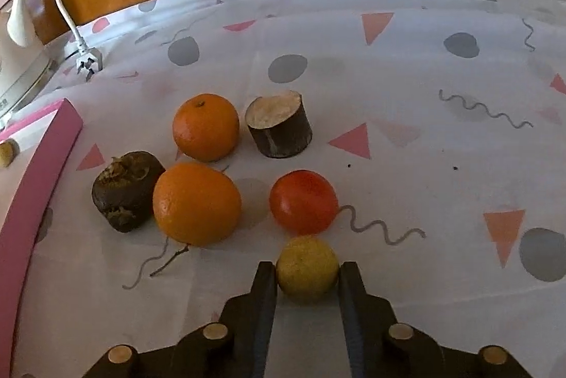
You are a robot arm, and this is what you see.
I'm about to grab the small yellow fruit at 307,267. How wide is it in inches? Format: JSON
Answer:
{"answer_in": 0.9}
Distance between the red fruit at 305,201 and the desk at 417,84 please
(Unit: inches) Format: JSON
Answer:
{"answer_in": 4.8}
